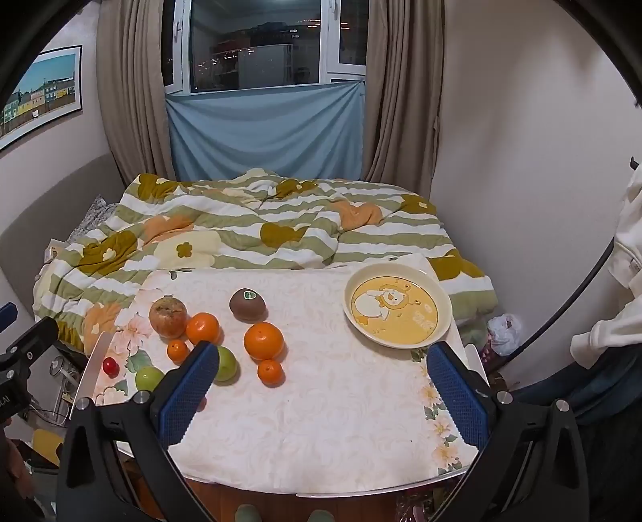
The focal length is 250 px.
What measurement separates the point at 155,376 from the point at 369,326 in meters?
0.345

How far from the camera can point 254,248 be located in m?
0.859

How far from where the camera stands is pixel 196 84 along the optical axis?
1.089 metres

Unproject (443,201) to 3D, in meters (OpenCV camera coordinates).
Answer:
(0.684, -0.413, 1.224)

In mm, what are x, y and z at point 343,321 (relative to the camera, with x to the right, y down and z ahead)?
(38, 79, 414)

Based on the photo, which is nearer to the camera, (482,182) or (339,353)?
(339,353)

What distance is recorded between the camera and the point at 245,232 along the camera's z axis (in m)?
0.884

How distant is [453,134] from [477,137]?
21.2 centimetres

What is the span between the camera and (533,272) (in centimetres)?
60.3

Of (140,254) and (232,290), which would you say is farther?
(140,254)

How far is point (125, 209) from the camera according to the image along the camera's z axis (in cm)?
90.8

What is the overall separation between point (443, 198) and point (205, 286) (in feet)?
4.180

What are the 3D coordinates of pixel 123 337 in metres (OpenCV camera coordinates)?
(-0.383, 0.120, 0.351)

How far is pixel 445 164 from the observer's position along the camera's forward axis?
44.90 inches

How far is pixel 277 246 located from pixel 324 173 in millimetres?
948

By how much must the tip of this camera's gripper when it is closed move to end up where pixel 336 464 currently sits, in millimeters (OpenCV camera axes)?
(18, 198, 110)

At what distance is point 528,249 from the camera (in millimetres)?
624

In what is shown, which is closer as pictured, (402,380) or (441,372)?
(441,372)

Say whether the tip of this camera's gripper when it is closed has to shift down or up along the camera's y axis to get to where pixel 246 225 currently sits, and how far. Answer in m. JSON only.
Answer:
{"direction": "up", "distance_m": 0.231}

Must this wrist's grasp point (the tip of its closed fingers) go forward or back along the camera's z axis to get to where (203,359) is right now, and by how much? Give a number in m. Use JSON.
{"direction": "back", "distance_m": 0.041}

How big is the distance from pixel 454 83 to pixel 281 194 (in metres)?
1.134

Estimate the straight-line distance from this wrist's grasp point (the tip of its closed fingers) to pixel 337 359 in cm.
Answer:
24.7

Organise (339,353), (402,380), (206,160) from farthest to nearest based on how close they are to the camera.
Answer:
(206,160), (339,353), (402,380)

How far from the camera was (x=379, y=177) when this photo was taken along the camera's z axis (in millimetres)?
1447

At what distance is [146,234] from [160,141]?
74.8 centimetres

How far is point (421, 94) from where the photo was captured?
104.6cm

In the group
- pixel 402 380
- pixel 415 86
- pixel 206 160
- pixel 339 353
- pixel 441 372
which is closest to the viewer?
pixel 441 372
